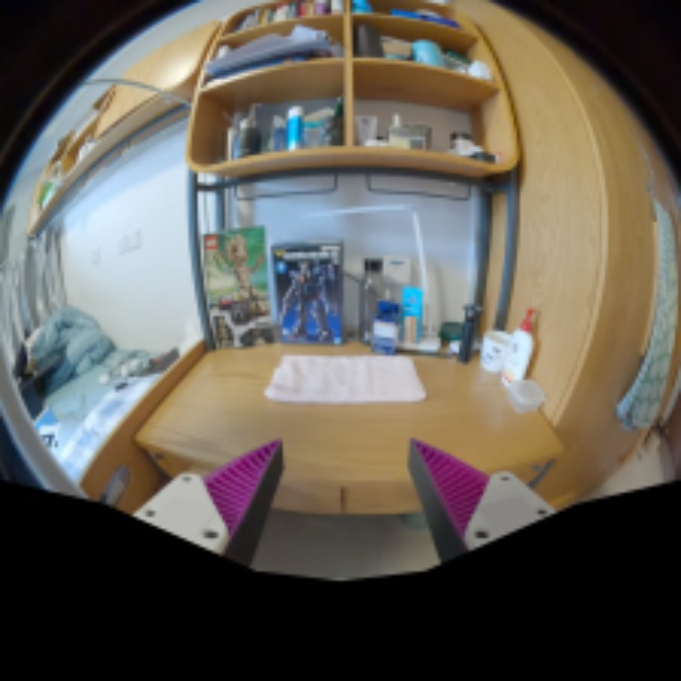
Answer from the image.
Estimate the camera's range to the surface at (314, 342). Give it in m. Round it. 0.81 m
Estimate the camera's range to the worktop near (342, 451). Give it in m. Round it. 0.44 m
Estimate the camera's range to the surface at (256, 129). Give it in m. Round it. 0.50 m
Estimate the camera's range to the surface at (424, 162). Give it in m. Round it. 0.52 m
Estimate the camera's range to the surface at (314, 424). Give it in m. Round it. 0.50 m
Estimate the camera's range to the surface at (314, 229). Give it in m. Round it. 0.83 m
